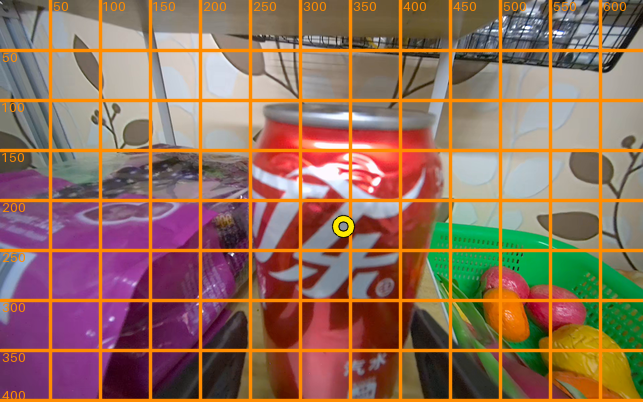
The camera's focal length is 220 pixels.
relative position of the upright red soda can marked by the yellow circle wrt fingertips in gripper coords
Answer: Right: 0 centimetres, up: 6 centimetres, back: 1 centimetre
